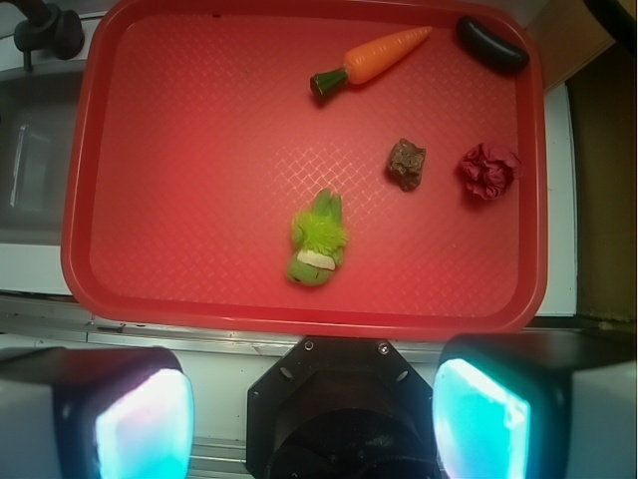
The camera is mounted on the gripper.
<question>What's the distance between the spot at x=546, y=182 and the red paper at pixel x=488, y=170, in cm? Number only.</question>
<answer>6.8</answer>
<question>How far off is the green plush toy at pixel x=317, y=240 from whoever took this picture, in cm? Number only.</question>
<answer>25.2</answer>
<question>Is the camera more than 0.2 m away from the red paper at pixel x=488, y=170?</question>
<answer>Yes.</answer>
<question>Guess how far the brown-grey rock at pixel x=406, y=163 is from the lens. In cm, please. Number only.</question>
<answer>26.7</answer>
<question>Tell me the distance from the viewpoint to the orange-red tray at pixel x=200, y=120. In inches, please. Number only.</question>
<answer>11.3</answer>
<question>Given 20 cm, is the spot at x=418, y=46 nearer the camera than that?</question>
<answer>No.</answer>
